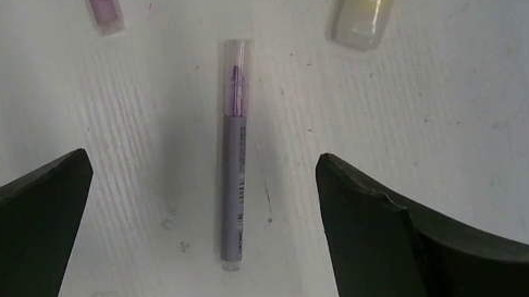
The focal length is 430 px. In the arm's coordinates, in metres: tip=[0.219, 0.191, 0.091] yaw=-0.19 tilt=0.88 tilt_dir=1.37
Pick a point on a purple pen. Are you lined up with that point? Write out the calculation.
Purple pen: at (234, 168)
Where the gripper would land if it went straight down: (205, 143)
Error right in the image ≈ 0.015 m
Error up in the image ≈ -0.012 m
Image right, in the arm's axes = (cos(yaw), sin(yaw)) = (cos(-0.19), sin(-0.19)) = (0.982, -0.189)
Image up, in the arm's axes = (-sin(yaw), cos(yaw)) = (0.189, 0.982)
Move = error right · image right + error up · image up = 0.015 · (0.982, -0.189) + (-0.012) · (0.189, 0.982) = (0.012, -0.015) m
New position = tip + move = (0.219, 0.191) + (0.012, -0.015) = (0.231, 0.176) m
Length of the move = √(0.012² + (-0.015)²) = 0.019 m
Lined up (within 0.02 m)? 0.019 < 0.02, so yes
